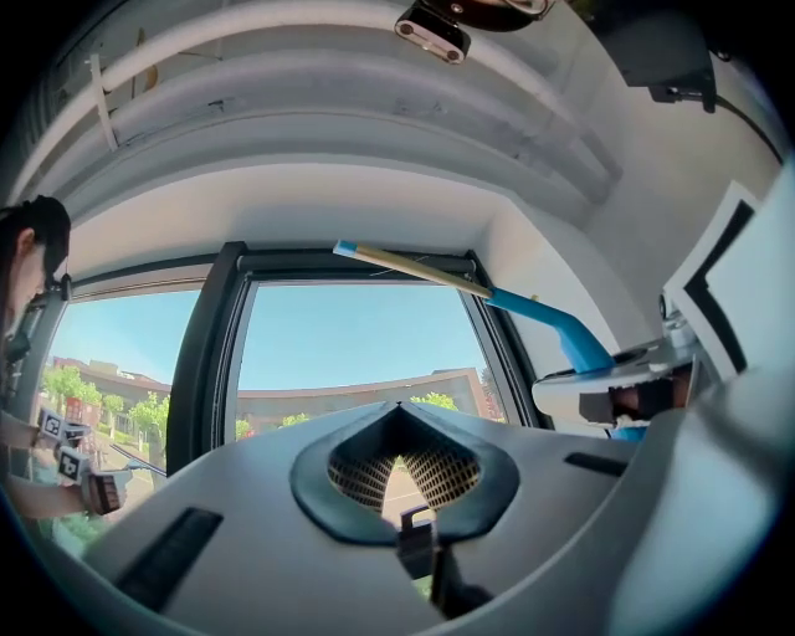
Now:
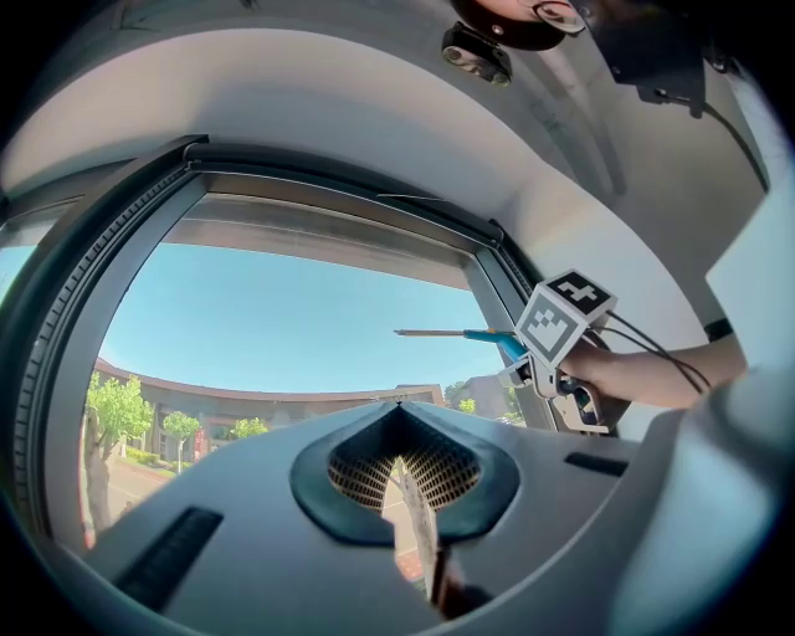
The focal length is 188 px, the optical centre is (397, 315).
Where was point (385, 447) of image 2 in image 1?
on the gripper
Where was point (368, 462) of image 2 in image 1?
on the gripper
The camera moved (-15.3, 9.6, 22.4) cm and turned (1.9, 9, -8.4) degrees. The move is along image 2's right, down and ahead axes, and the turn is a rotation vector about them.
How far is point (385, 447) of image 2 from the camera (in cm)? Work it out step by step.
Same point in image 1: it moves with the camera, so can't triangulate
Depth ≈ 8.7 cm
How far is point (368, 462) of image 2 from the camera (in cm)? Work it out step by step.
Same point in image 1: it moves with the camera, so can't triangulate
Depth ≈ 7.5 cm
